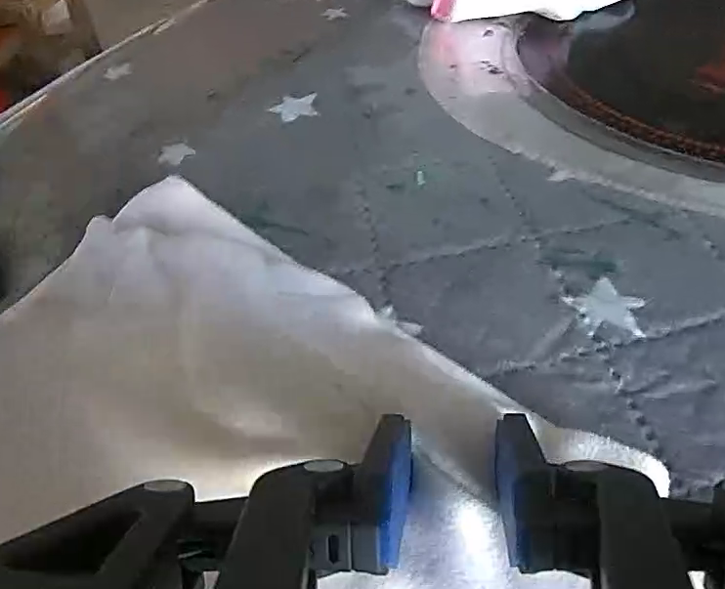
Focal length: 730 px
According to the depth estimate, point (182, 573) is 7.5 cm from the camera.
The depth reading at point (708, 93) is 30.2 cm.
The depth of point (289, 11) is 42.9 cm.
